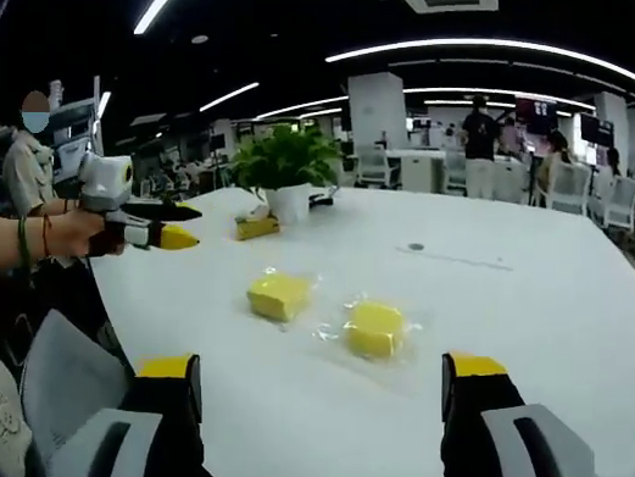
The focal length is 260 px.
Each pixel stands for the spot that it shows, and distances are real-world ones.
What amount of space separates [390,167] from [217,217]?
2663 millimetres

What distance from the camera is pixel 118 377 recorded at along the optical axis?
25.1 centimetres

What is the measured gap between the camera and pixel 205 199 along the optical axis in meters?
1.646

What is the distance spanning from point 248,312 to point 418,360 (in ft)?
0.964

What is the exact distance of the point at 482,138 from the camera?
86.19 inches

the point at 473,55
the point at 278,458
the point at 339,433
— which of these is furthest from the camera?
the point at 473,55

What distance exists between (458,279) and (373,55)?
17.337ft

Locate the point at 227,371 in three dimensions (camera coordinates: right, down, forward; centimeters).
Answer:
(-12.5, 18.2, 30.6)

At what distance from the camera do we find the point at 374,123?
532.6cm

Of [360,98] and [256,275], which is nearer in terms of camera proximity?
[256,275]

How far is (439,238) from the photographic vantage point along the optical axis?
62.9cm

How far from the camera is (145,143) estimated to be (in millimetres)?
4654

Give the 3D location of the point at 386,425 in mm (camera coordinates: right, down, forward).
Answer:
(73, 196, 212)

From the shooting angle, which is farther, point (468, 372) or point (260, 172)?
point (260, 172)

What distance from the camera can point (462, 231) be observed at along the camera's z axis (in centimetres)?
65.1

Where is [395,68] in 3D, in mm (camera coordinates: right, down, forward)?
(1743, -3854, 4730)

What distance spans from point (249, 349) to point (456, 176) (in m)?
3.115

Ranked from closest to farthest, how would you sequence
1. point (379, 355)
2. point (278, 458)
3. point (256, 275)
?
point (278, 458)
point (379, 355)
point (256, 275)

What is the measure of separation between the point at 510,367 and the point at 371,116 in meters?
5.950

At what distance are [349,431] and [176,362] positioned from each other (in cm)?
21.5

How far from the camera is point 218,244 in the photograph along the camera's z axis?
2.550 ft

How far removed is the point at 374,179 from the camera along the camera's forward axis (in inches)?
133.56

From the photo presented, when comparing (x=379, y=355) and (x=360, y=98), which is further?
(x=360, y=98)
